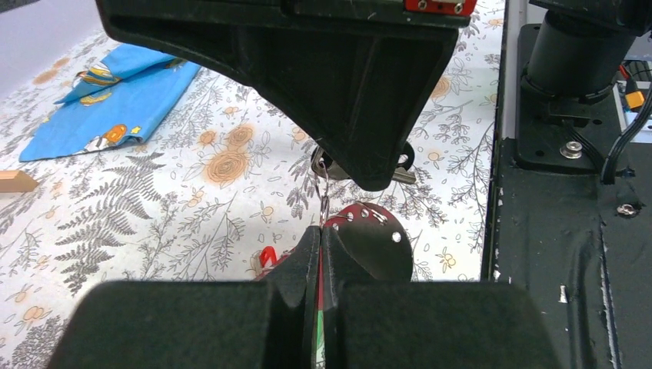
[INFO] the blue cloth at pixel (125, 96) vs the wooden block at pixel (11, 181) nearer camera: the wooden block
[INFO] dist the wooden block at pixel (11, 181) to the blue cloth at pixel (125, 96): 157 mm
